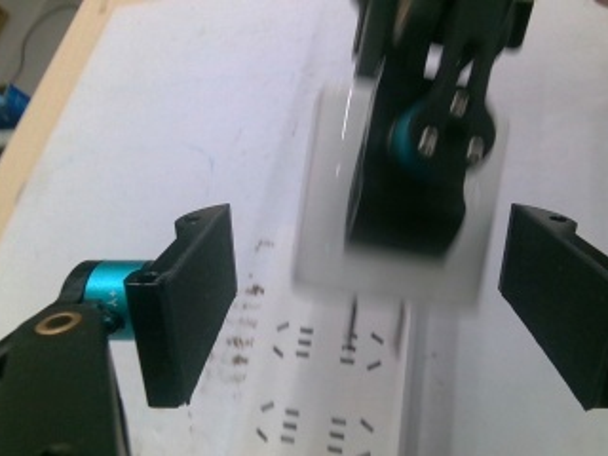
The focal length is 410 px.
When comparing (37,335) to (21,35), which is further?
(21,35)

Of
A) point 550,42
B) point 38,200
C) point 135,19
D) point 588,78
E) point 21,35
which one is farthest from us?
point 21,35

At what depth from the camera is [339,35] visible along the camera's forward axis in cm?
36.6

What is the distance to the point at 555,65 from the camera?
0.931ft

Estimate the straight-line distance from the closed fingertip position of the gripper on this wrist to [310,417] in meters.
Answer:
0.132

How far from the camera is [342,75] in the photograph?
34.5 cm

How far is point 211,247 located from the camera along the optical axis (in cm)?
9.6

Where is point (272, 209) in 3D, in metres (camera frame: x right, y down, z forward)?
(-0.022, -0.013, 0.307)

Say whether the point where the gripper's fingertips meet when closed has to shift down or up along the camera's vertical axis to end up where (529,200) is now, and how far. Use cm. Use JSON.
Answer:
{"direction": "up", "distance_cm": 2.5}

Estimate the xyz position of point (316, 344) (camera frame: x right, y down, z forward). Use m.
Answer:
(0.007, 0.064, 0.224)

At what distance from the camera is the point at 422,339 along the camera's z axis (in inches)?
9.24

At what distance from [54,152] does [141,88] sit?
0.104m

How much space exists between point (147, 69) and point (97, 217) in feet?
0.554

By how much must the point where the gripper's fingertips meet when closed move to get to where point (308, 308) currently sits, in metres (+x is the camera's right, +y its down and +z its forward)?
(-0.015, 0.038, 0.122)

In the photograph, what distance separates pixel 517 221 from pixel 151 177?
317 millimetres

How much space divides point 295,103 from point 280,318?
0.191 m

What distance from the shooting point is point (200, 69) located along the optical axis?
0.404m

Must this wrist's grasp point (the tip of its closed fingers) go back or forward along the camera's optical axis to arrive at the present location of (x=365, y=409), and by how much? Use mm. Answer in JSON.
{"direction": "forward", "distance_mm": 91}

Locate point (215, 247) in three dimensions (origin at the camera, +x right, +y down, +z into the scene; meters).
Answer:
(-0.020, 0.005, 0.098)

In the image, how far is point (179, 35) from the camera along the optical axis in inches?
17.27

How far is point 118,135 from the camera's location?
0.397 meters

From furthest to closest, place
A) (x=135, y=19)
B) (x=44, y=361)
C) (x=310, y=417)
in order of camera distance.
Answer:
(x=135, y=19)
(x=310, y=417)
(x=44, y=361)

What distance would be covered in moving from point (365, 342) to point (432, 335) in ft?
0.148

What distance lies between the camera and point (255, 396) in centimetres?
22.4

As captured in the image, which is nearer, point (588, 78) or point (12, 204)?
point (588, 78)

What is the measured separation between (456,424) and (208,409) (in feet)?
0.482

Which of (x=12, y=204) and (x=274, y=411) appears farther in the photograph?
(x=12, y=204)
